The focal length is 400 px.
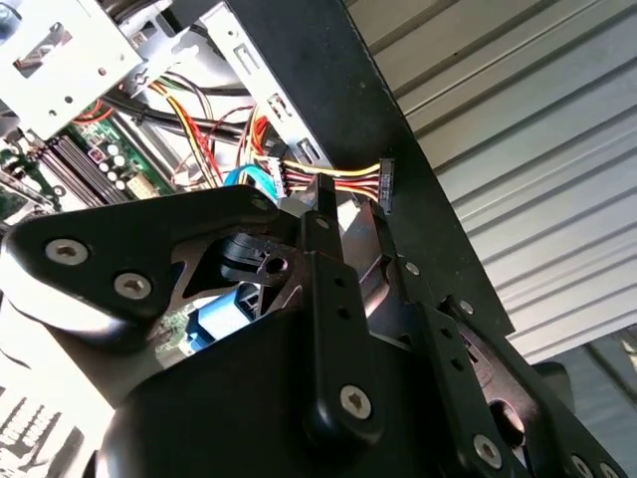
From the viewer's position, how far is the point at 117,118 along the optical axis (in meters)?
0.319

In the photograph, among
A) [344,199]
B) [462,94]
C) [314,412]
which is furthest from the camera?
[462,94]

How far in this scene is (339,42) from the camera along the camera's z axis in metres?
0.147

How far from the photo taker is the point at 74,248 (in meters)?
0.071

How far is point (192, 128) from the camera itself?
26.0 cm

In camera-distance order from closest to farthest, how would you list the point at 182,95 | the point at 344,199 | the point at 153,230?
the point at 153,230 < the point at 344,199 < the point at 182,95

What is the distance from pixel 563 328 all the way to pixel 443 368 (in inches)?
18.46

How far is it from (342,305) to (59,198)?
352mm

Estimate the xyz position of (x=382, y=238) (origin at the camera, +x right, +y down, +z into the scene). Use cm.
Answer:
(2.2, 0.0, 13.6)

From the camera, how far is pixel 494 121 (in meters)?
0.340

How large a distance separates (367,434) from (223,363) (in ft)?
0.087

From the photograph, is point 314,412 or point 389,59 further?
point 389,59

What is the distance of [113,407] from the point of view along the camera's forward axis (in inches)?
2.41

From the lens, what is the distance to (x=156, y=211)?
0.294 ft

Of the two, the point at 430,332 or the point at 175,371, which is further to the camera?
the point at 430,332

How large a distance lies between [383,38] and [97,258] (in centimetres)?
29.8

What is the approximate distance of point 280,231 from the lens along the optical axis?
11.6 centimetres

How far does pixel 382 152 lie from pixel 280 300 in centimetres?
9.2

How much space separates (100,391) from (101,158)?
307 mm

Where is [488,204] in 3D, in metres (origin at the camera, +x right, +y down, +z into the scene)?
(0.165, -0.031, 0.379)

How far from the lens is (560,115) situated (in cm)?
33.8

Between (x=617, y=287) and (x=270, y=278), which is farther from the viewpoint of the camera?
(x=617, y=287)

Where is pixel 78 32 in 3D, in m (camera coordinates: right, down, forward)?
(-0.094, -0.080, 0.152)
